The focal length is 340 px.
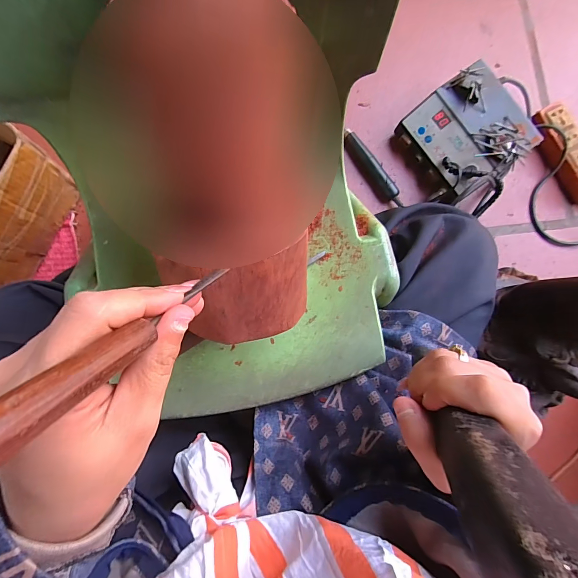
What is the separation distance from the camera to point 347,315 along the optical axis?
33.7 cm

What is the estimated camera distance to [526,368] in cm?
45.6

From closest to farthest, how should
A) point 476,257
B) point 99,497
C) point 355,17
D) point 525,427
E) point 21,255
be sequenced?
1. point 99,497
2. point 525,427
3. point 355,17
4. point 476,257
5. point 21,255

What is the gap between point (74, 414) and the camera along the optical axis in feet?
0.410

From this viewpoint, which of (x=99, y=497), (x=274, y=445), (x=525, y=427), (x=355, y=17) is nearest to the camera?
(x=99, y=497)

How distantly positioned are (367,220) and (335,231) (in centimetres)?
4.3

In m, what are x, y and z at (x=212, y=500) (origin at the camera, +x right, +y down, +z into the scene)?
(-0.063, 0.174, 0.281)

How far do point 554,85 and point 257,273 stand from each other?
79.5cm

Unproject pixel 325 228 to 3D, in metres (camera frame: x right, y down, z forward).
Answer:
(0.038, -0.063, 0.353)

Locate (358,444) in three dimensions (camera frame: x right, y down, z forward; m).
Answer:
(0.063, 0.141, 0.309)

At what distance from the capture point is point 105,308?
0.418 feet

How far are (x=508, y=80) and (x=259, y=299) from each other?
68.2 cm

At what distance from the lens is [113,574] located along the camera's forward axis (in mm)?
256

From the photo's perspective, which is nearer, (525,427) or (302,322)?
(525,427)

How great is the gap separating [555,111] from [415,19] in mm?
308

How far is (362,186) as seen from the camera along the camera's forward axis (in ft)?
2.038

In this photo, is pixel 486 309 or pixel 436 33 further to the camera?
pixel 436 33

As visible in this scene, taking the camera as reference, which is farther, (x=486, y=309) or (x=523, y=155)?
(x=523, y=155)

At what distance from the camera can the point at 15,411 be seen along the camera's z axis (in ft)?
0.306

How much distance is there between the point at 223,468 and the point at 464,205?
607 millimetres

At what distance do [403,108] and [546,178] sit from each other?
293mm

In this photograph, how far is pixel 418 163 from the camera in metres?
0.607

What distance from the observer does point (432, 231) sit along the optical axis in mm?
380
